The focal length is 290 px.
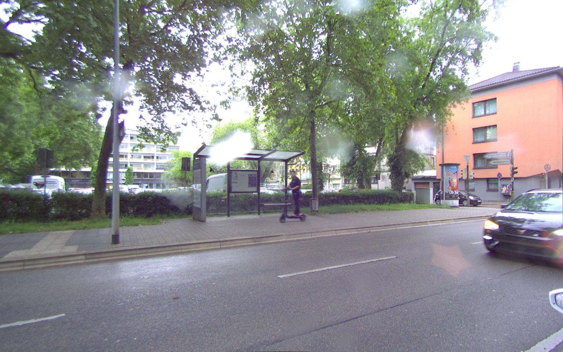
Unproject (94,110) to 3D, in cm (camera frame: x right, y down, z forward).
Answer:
(-1379, -473, 2109)

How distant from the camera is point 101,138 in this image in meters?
11.2

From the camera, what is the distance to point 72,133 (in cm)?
4545

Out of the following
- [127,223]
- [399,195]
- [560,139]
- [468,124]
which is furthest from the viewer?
[468,124]

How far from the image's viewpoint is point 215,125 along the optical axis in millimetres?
45377

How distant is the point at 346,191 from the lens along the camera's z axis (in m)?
18.9

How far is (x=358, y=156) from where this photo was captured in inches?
1019

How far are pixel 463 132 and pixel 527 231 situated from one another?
105 feet

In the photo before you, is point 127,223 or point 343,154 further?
point 343,154

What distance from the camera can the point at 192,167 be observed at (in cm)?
1182

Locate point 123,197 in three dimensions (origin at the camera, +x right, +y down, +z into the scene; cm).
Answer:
(-685, 79, 1234)

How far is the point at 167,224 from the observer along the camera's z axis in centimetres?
964

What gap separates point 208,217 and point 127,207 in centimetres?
385

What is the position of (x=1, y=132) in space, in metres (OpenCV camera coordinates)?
(-19.60, -3.03, 20.06)

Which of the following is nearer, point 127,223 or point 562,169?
point 127,223

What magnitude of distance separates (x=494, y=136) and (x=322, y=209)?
2684cm

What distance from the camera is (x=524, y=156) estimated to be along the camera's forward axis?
28502 mm

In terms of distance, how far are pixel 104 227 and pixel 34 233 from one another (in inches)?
65.3

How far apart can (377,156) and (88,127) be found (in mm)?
45838

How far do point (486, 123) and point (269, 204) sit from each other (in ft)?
93.0

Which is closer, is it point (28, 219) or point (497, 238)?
point (497, 238)

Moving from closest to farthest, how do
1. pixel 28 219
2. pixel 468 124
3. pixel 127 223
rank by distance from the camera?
pixel 127 223, pixel 28 219, pixel 468 124

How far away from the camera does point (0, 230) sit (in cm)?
812
